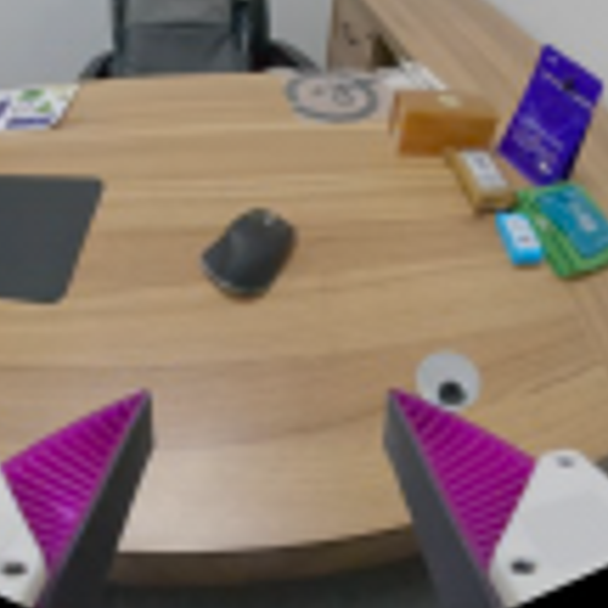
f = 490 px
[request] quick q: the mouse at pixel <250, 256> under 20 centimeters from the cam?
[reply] no
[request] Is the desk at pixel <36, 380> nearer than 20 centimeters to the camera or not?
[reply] no
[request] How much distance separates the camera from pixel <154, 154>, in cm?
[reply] 64.2
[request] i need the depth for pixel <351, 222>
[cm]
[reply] 59.8
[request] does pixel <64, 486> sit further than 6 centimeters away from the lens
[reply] yes
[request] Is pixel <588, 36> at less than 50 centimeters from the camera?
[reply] no
